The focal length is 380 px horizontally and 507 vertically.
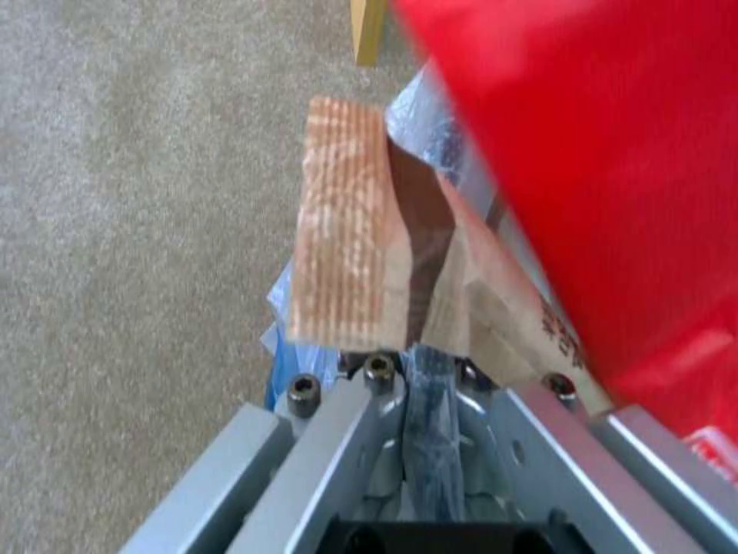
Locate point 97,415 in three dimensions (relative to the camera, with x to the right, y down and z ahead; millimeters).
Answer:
(-235, 88, 323)

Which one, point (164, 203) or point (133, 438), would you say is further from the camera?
point (164, 203)

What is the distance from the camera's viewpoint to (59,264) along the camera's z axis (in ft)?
1.161

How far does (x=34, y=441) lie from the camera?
30.9 centimetres

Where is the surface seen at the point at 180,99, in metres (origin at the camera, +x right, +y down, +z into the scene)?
(-0.217, -0.155, 0.431)

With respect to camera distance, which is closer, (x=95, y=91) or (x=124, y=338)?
(x=124, y=338)

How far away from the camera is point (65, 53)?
1.387 ft

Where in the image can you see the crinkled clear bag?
(430,432)

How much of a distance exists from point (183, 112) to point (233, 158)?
7.2cm

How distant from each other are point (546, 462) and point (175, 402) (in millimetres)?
338

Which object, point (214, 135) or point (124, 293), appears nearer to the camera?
point (124, 293)

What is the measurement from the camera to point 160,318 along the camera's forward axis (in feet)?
1.168

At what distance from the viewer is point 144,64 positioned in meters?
0.436

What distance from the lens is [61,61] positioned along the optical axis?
0.418 m

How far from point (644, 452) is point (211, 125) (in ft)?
1.485

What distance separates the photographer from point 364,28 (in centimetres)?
45.2

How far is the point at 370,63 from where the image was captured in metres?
0.491
